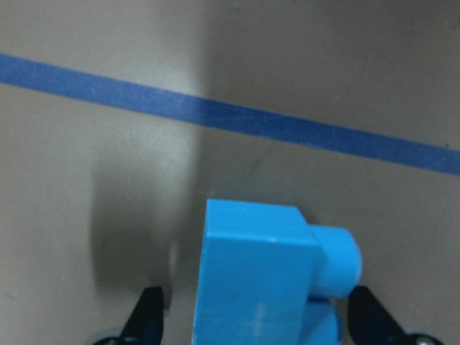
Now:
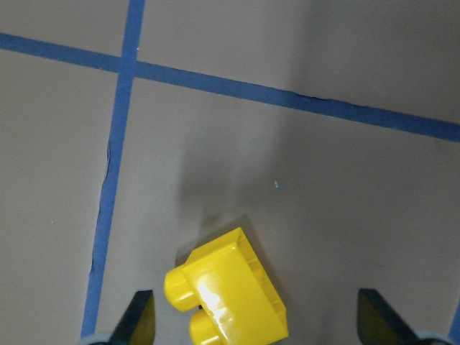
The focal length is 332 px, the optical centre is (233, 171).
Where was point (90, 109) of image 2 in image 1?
out of view
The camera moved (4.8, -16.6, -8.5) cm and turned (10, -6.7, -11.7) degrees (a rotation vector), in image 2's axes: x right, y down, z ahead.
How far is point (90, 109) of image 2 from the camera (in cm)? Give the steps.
Same point in image 1: out of view, so can't triangulate
Depth ~ 19.8 cm
